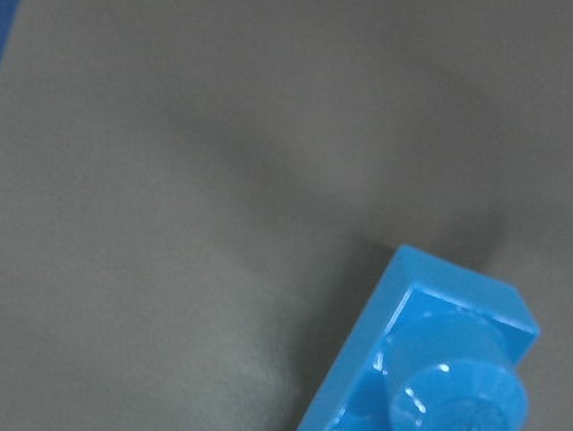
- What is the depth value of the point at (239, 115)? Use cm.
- Roughly 13.3 centimeters from the viewpoint.
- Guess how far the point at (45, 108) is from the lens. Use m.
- Depth: 0.141 meters.
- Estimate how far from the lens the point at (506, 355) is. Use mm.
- Close to 125 millimeters.
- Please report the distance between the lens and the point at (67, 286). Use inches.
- About 6.3 inches from the camera.
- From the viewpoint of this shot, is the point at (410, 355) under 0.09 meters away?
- no
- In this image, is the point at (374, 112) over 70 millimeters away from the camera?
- yes
